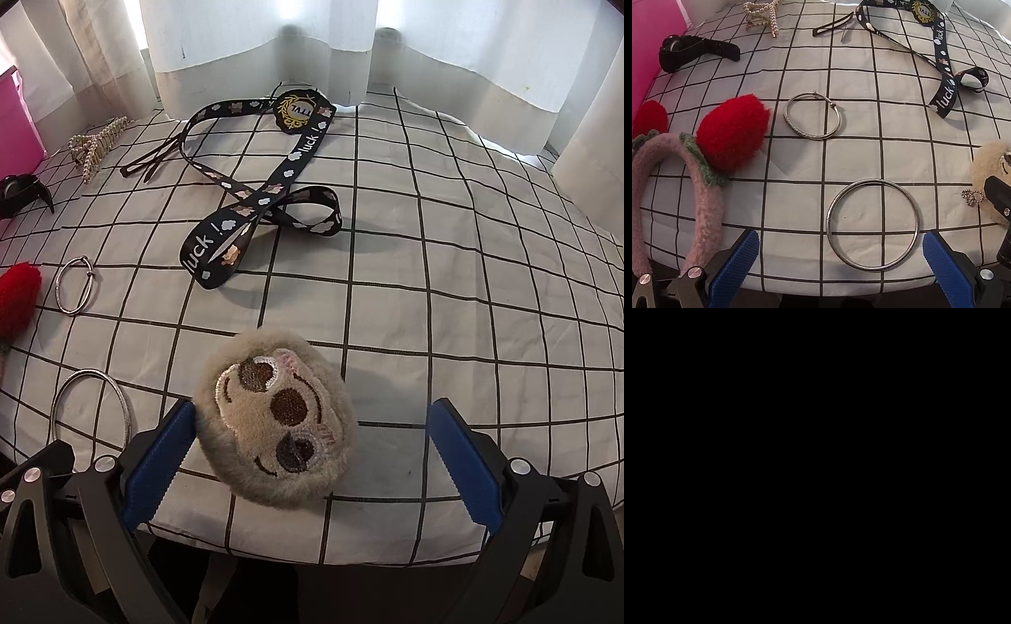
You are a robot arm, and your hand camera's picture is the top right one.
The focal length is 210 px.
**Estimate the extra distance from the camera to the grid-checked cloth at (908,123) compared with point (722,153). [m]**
0.03

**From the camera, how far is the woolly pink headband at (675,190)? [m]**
0.17

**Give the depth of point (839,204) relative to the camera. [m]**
0.15

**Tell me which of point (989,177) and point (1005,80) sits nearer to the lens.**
point (989,177)

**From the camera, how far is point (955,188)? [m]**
0.15

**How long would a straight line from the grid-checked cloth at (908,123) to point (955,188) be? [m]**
0.07

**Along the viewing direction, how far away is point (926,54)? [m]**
0.20

